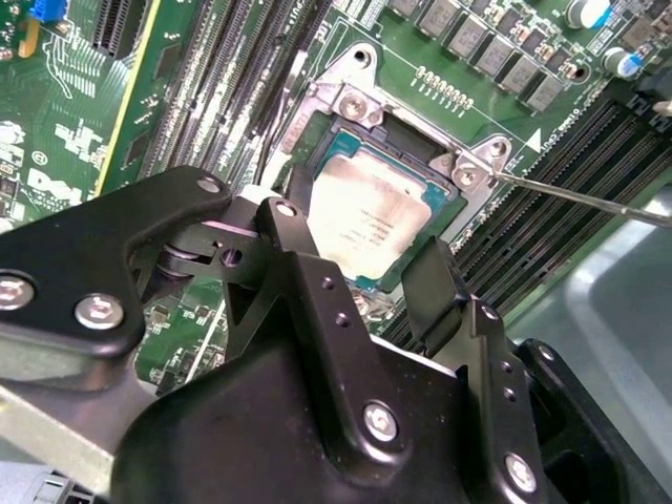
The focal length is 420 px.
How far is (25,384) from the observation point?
0.190ft

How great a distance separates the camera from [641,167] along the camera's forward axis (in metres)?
0.145

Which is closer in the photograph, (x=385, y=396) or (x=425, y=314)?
(x=385, y=396)

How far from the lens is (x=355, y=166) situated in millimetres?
143

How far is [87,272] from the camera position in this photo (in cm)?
6.8

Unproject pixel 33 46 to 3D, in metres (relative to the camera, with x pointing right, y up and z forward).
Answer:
(-0.091, 0.061, 0.124)

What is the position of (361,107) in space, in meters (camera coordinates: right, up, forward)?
(0.009, 0.045, 0.133)

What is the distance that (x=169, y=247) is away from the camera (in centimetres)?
10.2

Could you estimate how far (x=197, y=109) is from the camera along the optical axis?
137 millimetres

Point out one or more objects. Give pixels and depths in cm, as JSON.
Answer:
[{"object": "cpu", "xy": [362, 215], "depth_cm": 15.2}, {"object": "thin lever", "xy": [588, 201], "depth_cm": 10.7}]

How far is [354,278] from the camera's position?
16.9cm

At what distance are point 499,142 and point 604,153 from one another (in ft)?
0.118

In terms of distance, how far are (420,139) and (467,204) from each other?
3.2 cm

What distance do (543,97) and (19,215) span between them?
197 mm

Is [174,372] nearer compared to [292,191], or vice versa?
[292,191]

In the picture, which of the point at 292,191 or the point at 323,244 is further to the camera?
the point at 323,244

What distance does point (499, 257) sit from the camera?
0.549 ft

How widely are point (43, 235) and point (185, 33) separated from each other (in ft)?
0.262
